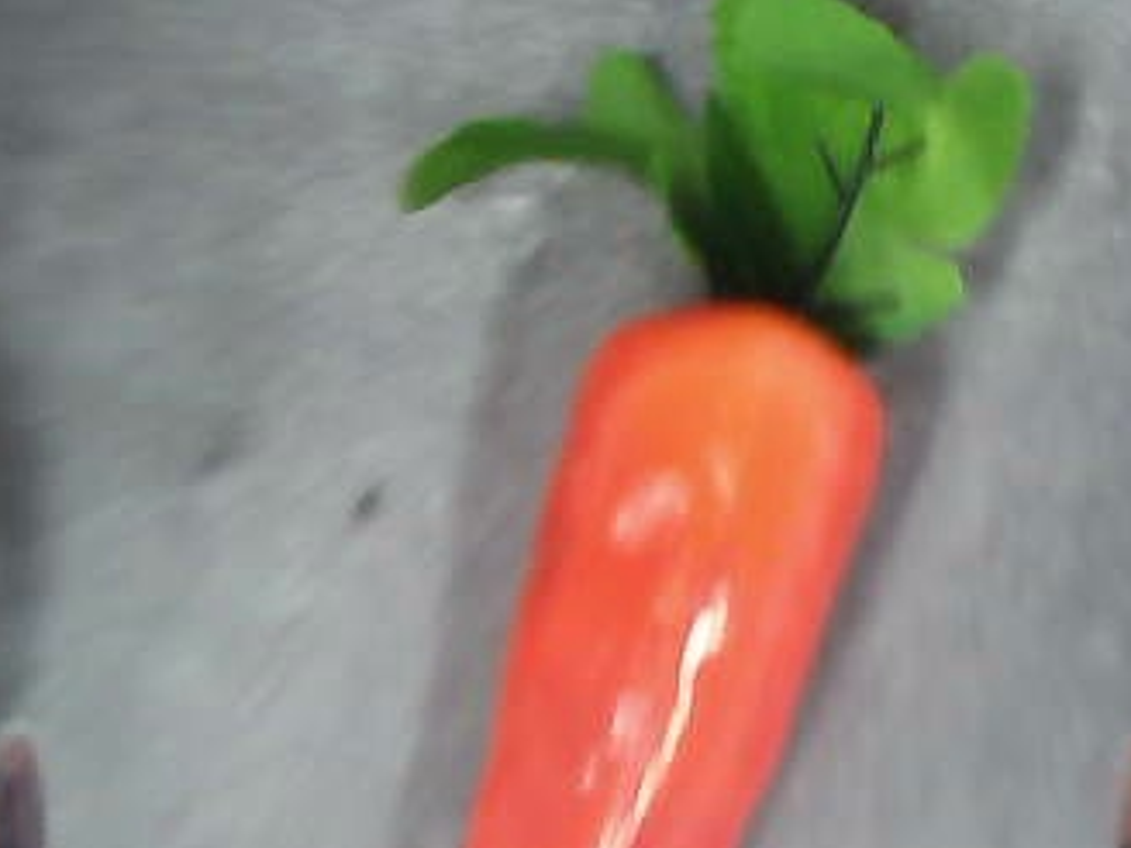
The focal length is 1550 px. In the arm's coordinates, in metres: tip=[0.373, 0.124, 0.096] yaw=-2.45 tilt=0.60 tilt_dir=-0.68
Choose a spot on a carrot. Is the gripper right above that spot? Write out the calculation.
Carrot: at (649, 698)
Going straight down, the gripper lands at: (639, 792)
Error right in the picture ~ 0.001 m
Error up in the picture ~ 0.011 m
Picture right, in the arm's axes = (cos(yaw), sin(yaw)) = (cos(-2.45), sin(-2.45)) = (-0.770, -0.638)
Picture up, in the arm's axes = (-sin(yaw), cos(yaw)) = (0.638, -0.770)
Move = error right * picture right + error up * picture up = 0.001 * (-0.770, -0.638) + 0.011 * (0.638, -0.770) = (0.006, -0.009) m
Goal = tip + move = (0.373, 0.124) + (0.006, -0.009) = (0.379, 0.115) m
Length of the move = sqrt(0.006**2 + (-0.009)**2) = 0.011 m
Lined up (within 0.02 m)? 0.011 < 0.02, so yes
